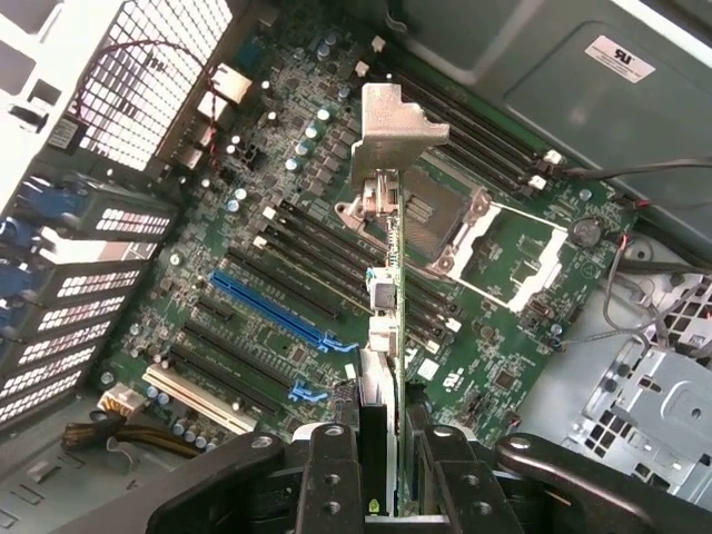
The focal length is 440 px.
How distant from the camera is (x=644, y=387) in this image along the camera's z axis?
24.8cm

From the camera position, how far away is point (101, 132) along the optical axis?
0.216 meters

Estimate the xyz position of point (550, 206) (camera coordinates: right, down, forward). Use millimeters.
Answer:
(143, -49, 319)

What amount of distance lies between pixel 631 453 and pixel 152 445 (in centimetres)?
32.9

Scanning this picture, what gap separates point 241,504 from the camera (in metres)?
0.096

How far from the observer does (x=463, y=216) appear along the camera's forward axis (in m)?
0.315

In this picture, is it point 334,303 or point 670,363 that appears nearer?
point 670,363

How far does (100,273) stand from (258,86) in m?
0.162

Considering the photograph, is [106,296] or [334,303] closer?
[106,296]

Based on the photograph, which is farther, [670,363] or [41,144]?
[670,363]

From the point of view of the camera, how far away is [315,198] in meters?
0.314

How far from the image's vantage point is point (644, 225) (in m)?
0.335

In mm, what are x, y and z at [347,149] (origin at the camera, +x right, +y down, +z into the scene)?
(-5, -88, 312)

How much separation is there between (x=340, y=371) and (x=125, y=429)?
5.89 inches

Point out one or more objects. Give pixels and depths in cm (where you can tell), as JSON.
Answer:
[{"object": "processor socket", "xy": [481, 236], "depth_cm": 30.7}, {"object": "gpu", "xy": [388, 292]}]

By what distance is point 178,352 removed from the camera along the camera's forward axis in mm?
310

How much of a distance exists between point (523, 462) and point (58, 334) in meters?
0.250

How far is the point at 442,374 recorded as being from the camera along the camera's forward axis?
0.324m
